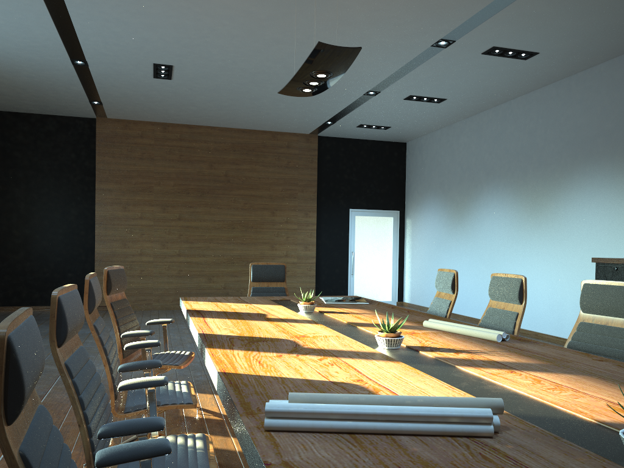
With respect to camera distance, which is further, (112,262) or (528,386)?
(112,262)

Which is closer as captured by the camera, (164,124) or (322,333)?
(322,333)

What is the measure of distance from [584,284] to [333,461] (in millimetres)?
2666

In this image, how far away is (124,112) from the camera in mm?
9898

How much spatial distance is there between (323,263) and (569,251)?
215 inches

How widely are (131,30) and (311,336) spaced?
15.8 ft

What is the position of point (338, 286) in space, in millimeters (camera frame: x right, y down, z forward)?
(583, 610, 11868)

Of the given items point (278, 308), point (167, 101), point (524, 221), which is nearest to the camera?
point (278, 308)

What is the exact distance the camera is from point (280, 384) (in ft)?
6.29

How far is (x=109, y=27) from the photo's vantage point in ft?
19.8

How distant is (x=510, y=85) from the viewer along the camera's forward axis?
7903 millimetres

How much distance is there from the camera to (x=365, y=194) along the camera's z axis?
1200 cm

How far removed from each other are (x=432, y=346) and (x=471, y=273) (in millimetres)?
7315

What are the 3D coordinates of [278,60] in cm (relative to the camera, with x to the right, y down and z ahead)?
(-44, -258, 702)

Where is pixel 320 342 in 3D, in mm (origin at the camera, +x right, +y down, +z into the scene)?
(46, 432, 2784)

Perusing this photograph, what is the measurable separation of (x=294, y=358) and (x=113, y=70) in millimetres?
6589

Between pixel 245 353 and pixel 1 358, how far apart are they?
4.81ft

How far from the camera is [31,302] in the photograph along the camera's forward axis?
10.2 metres

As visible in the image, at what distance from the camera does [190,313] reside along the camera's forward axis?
12.8ft

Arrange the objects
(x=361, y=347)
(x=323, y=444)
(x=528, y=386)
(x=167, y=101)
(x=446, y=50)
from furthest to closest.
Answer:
(x=167, y=101)
(x=446, y=50)
(x=361, y=347)
(x=528, y=386)
(x=323, y=444)

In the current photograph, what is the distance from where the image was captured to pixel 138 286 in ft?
34.8

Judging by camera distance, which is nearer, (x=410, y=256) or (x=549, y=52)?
(x=549, y=52)

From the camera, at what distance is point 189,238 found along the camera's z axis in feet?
35.6
